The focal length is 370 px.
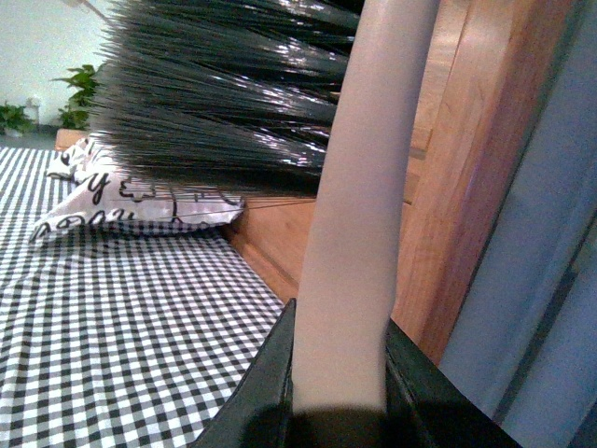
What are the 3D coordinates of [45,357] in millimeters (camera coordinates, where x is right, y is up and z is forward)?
(-307, -156, 446)

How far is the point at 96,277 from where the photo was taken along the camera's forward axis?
0.633 metres

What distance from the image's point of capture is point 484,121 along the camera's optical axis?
1.099ft

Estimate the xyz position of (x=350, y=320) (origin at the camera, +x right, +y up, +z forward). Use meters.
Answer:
(0.010, -0.019, 0.075)

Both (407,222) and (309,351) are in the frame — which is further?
(407,222)

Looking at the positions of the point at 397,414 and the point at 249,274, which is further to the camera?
the point at 249,274

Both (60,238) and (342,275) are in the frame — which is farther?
(60,238)

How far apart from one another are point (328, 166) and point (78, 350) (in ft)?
1.656

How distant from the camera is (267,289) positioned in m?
0.700

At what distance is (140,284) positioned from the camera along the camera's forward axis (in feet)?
2.096

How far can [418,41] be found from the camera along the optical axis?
86 millimetres

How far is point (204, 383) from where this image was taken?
1.476ft

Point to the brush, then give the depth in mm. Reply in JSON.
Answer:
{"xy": [234, 84], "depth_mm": 115}

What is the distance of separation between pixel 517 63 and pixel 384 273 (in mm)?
334

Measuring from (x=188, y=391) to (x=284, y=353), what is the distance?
0.411m

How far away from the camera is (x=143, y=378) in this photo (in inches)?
17.36

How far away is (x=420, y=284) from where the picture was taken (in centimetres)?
40.1
